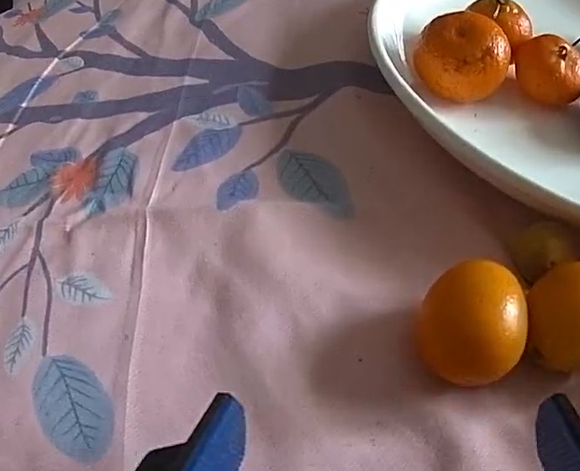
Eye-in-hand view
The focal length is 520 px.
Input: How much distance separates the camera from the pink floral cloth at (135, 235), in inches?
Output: about 8 inches
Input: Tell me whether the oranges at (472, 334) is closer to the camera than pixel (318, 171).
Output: yes
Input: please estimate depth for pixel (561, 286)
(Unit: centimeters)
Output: about 14 centimeters
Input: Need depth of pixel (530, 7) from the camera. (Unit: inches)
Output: about 11 inches
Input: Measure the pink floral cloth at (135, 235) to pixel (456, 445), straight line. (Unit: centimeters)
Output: about 14 centimeters
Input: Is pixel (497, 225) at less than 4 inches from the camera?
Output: no
